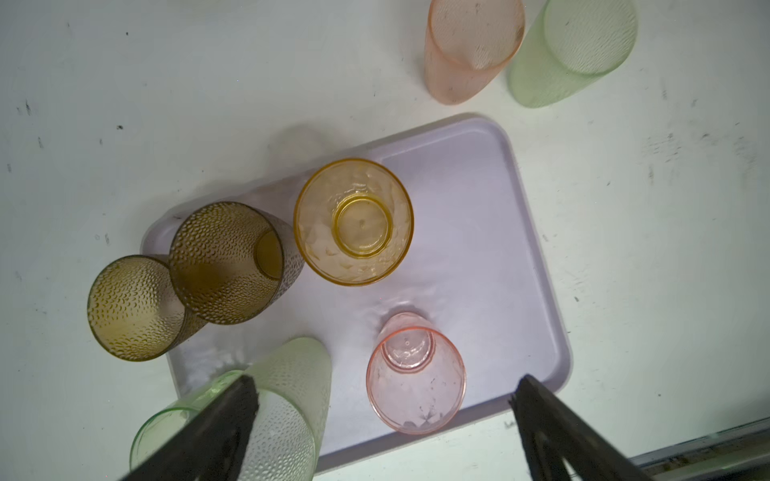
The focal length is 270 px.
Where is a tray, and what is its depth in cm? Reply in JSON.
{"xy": [469, 277], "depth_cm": 27.7}
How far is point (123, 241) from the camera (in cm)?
28.0
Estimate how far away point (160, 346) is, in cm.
21.3
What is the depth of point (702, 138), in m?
0.282
